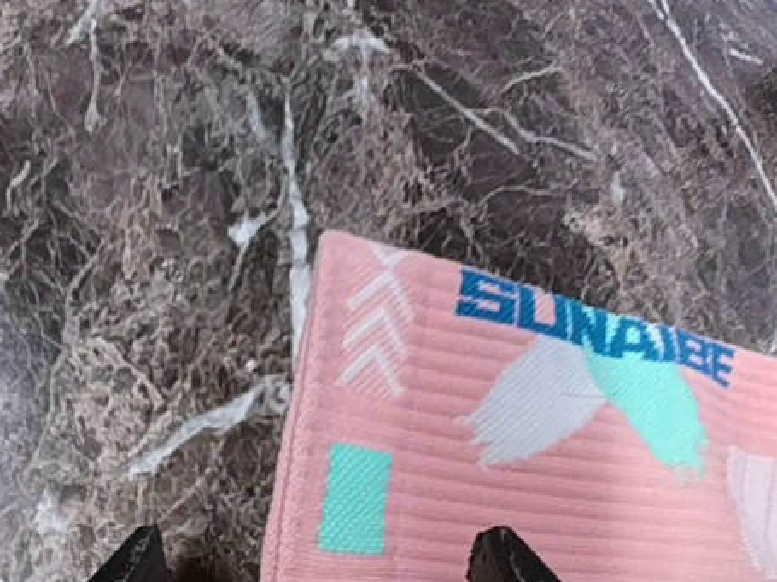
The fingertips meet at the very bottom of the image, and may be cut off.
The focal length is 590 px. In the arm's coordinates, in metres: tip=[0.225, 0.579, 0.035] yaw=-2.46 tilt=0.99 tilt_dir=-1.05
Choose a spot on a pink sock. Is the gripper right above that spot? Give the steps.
Pink sock: pixel (694, 478)
Where the gripper would land: (304, 560)
Gap right in the picture ~ 0.109 m
Gap up in the picture ~ 0.012 m
Picture right, in the arm's axes = (cos(yaw), sin(yaw)) = (cos(-2.46), sin(-2.46)) = (-0.777, -0.630)
Picture up, in the arm's axes = (-sin(yaw), cos(yaw)) = (0.630, -0.777)
Move = gap right * picture right + gap up * picture up = 0.109 * (-0.777, -0.630) + 0.012 * (0.630, -0.777) = (-0.077, -0.078) m
Target = tip + move = (0.225, 0.579) + (-0.077, -0.078) = (0.148, 0.501) m
Distance to move = sqrt((-0.077)**2 + (-0.078)**2) = 0.110 m
Lined up (within 0.02 m)? 0.110 >= 0.02, so no
